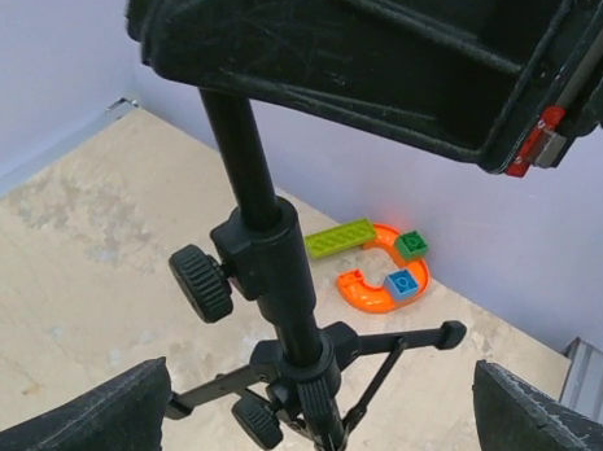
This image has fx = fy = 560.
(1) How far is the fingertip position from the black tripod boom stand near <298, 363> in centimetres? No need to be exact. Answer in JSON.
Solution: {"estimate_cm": 4}
